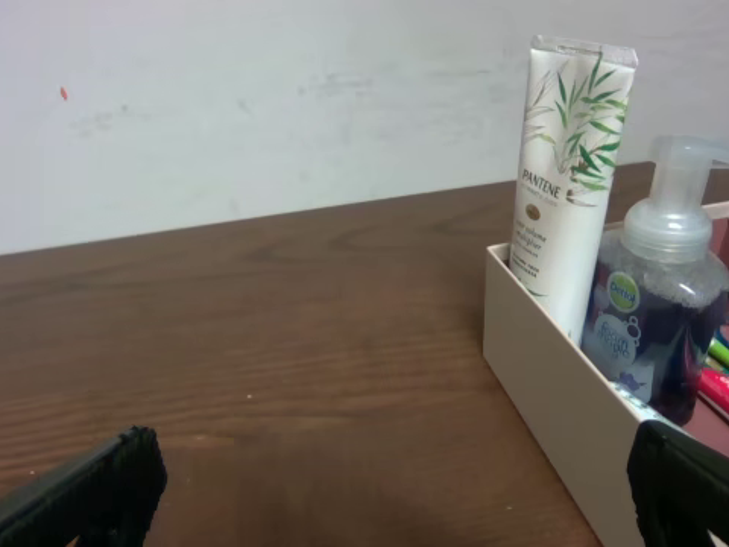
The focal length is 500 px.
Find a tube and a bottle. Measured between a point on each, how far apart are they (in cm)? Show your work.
Tube: pixel (580, 70), depth ≈ 22.9 cm
Bottle: pixel (661, 281), depth ≈ 25.5 cm
Difference in the image plane ≈ 11.2 cm
Depth difference = 25.5 - 22.9 = 2.6 cm
Total distance = √(difference in the image plane² + depth difference²) = √(11.2² + 2.6²) = 11.5 cm
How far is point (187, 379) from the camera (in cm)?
36.9
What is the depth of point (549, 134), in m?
0.25
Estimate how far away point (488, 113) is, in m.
0.60
